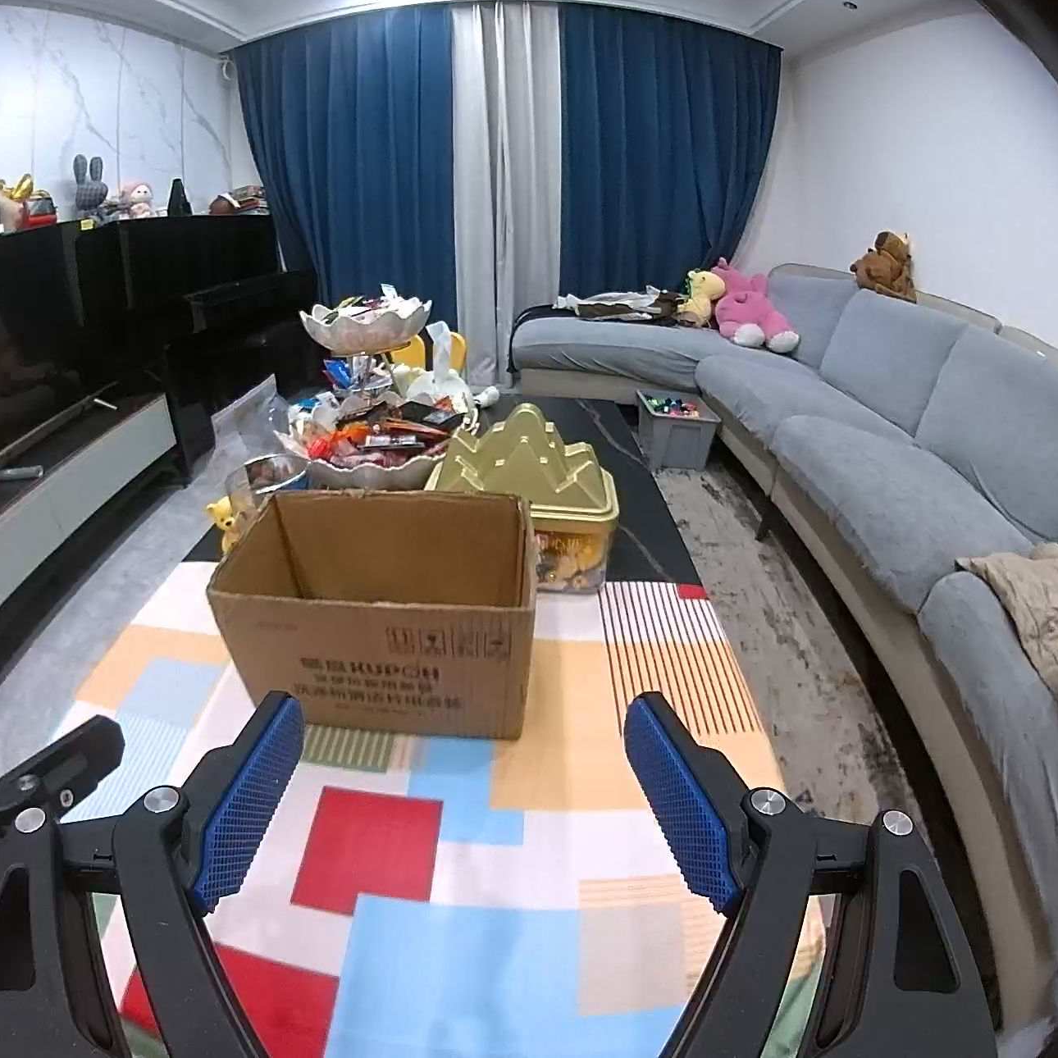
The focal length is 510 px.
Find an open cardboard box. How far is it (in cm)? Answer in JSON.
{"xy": [392, 657], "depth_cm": 34.5}
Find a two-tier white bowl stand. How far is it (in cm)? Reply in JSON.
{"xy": [367, 459], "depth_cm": 64.3}
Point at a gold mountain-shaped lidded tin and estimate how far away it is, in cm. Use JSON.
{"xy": [530, 476], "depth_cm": 50.8}
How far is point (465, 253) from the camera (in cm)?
232.6
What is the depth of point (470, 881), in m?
0.301
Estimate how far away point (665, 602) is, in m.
0.543
